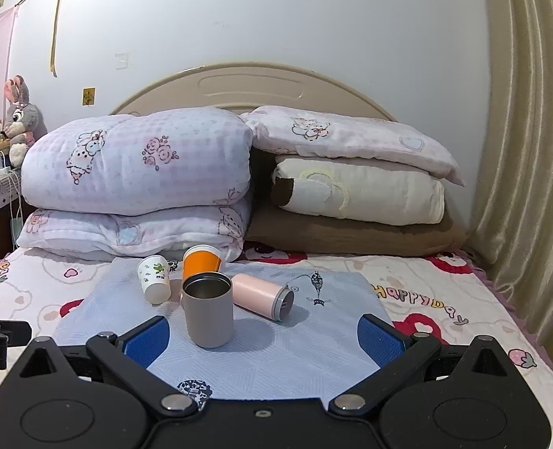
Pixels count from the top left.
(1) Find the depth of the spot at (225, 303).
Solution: 40 cm
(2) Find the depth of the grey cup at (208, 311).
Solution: 39 cm
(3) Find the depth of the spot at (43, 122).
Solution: 112 cm
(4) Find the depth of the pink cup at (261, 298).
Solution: 49 cm
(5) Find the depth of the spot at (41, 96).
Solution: 107 cm
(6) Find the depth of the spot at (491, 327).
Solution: 52 cm
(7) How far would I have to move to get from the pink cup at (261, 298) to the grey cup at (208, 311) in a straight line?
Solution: 12 cm
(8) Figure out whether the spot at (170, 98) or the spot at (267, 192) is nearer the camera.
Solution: the spot at (267, 192)
